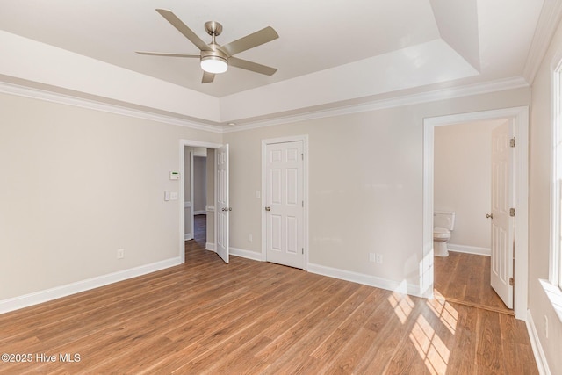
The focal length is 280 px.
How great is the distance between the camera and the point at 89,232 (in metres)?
3.64

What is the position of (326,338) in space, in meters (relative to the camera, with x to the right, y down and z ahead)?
(0.41, 1.35, 2.48)

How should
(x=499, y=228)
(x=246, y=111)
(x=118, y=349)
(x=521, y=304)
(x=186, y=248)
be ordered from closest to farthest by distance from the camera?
(x=118, y=349), (x=521, y=304), (x=499, y=228), (x=246, y=111), (x=186, y=248)

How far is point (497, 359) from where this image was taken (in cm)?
217

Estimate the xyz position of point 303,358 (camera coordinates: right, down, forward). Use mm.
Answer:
(178, 1363, 2205)

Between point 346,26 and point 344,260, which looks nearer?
point 346,26

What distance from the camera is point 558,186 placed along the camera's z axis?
1.83 metres

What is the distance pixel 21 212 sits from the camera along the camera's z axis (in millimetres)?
3105

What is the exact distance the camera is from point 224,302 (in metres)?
3.22

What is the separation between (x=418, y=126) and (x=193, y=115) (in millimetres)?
3290

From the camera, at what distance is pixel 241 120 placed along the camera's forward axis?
477 centimetres

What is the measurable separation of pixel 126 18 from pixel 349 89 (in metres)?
2.45

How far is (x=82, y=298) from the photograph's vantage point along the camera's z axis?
11.0 ft

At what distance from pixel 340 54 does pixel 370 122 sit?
1021 mm

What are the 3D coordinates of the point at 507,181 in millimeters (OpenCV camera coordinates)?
(2437, -66, 2975)

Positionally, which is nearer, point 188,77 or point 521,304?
point 521,304

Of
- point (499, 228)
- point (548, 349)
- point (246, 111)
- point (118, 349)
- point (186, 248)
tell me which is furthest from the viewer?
point (186, 248)

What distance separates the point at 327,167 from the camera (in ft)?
13.5

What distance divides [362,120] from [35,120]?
3.98 m

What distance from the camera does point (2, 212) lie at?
9.77 feet

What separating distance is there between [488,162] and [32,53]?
672 centimetres

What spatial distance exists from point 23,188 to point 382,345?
4064mm

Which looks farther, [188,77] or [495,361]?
[188,77]
